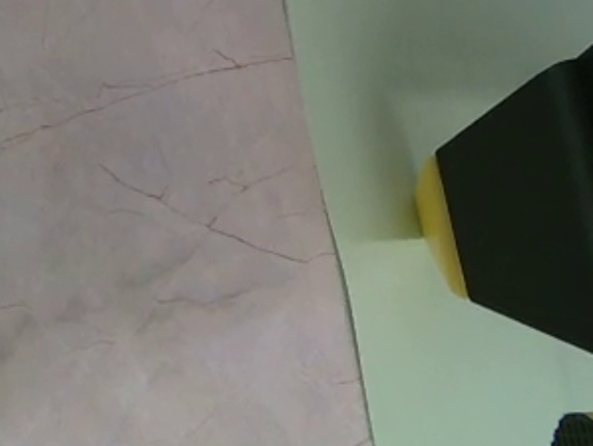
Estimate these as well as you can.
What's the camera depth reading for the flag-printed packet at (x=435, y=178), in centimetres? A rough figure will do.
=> not visible
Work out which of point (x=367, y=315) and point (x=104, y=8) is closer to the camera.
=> point (x=104, y=8)
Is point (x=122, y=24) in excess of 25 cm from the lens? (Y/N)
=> N
